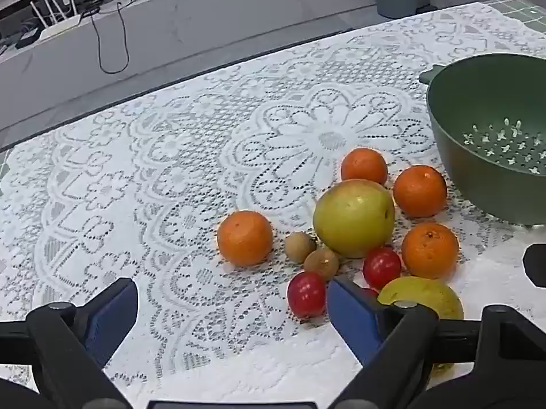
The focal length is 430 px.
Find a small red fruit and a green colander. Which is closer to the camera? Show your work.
Small red fruit: at (308, 288), depth ≈ 30.2 cm
Green colander: at (528, 138), depth ≈ 37.8 cm
Compare the depths: 30.2 < 37.8
Answer: small red fruit
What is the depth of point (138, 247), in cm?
41.6
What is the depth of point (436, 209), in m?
0.332
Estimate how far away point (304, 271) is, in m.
0.318
